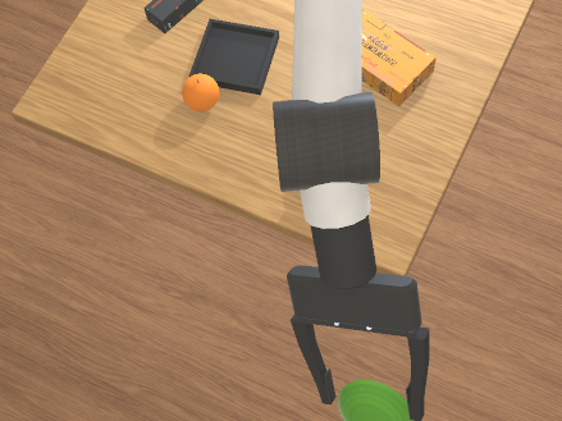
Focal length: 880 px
The scene depth at the box located at (392, 60) is 144cm.
The 3D distance between the bowl located at (375, 412) and point (398, 54) comes to 72cm.
The extra depth of point (246, 47) over the bowl located at (375, 412) is 62cm.
The depth of point (347, 335) is 212cm.
Seen from the camera, point (410, 64) lies at a depth of 143cm.
From the box located at (392, 60) to point (410, 64) it is 3cm.
As the crow flies, point (347, 335) to point (215, 83) is 89cm.
